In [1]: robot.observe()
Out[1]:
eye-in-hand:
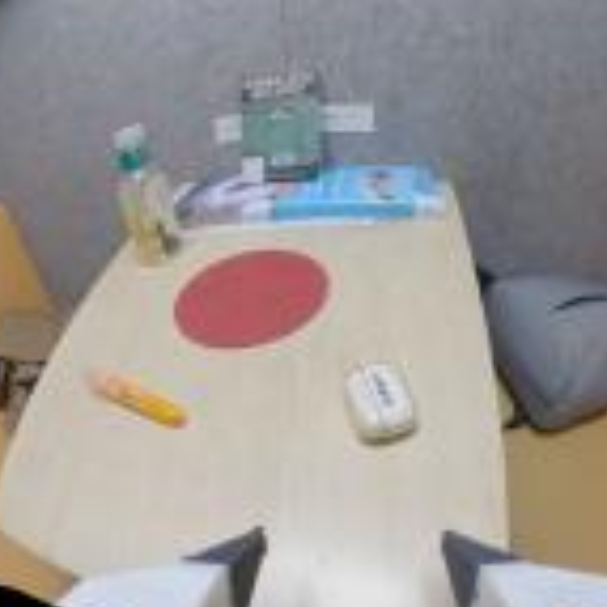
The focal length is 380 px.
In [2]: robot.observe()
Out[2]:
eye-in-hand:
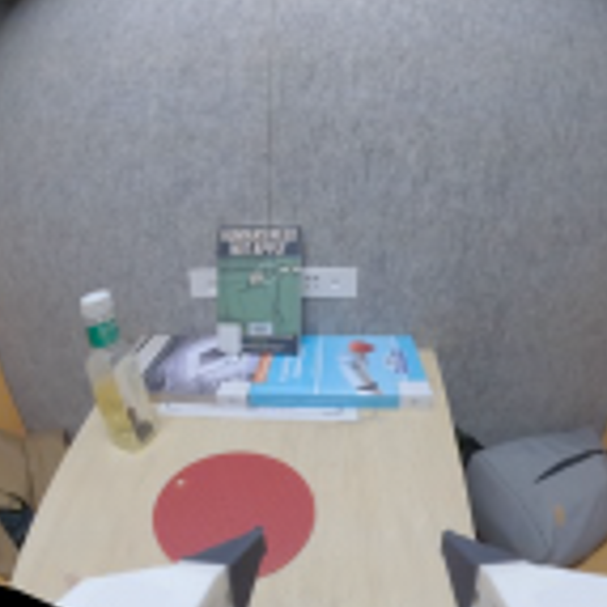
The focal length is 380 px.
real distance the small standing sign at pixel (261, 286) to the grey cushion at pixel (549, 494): 58.0 centimeters
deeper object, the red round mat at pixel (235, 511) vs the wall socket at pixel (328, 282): the wall socket
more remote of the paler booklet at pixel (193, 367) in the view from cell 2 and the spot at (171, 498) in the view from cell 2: the paler booklet at pixel (193, 367) in the view from cell 2
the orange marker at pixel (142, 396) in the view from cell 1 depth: 29.1 centimeters
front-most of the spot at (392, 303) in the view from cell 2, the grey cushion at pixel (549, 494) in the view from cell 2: the grey cushion at pixel (549, 494) in the view from cell 2
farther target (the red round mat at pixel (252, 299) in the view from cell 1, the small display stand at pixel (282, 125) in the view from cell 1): the small display stand
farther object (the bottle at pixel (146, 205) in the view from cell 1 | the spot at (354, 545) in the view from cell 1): the bottle at pixel (146, 205) in the view from cell 1
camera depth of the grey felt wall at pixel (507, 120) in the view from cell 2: 50.0 centimeters
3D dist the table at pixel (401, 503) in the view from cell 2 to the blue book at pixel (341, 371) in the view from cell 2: 23.7 centimeters
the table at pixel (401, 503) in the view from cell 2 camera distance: 33.5 centimeters
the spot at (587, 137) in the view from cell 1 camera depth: 51.2 centimeters
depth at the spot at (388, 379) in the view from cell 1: 26.1 centimeters
